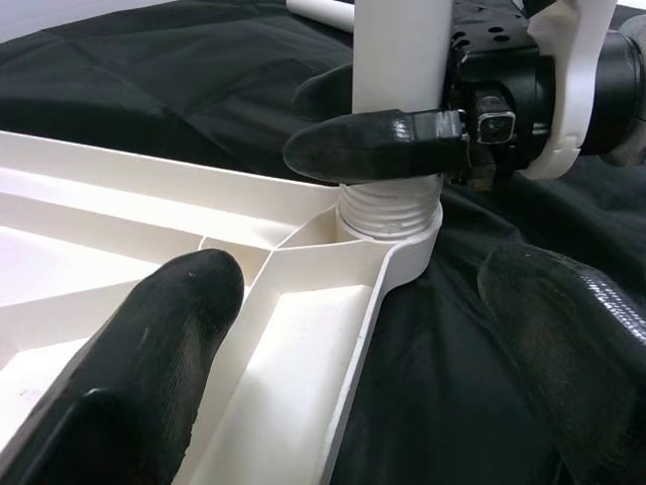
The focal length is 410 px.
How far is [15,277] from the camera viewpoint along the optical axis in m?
0.205

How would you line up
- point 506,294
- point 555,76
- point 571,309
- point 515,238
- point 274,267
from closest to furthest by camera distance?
point 571,309 → point 506,294 → point 555,76 → point 274,267 → point 515,238

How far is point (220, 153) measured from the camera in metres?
0.284

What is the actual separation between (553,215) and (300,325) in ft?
0.565

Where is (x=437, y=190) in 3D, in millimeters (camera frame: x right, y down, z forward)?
(49, -22, 182)

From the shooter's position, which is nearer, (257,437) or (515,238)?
(257,437)

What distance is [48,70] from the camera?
0.366m

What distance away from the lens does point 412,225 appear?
18.5 cm

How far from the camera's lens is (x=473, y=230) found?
0.788 feet

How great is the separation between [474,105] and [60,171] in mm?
234

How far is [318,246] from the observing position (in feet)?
0.597

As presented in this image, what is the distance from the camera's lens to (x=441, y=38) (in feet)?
0.477

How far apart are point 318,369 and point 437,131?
0.332ft

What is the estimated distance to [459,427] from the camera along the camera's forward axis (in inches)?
6.53

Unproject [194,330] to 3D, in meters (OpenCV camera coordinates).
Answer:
(-0.023, 0.016, 0.073)

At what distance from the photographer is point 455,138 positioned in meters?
0.145

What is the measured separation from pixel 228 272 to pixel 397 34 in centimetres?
10.4

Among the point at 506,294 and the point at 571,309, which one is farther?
the point at 506,294

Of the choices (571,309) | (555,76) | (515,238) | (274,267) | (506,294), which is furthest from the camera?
(515,238)

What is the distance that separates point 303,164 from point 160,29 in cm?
37.5

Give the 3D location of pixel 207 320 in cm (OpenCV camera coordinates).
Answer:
(-2.3, 1.5, 7.9)

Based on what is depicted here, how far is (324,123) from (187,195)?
10.1cm

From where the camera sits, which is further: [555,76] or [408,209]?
[408,209]
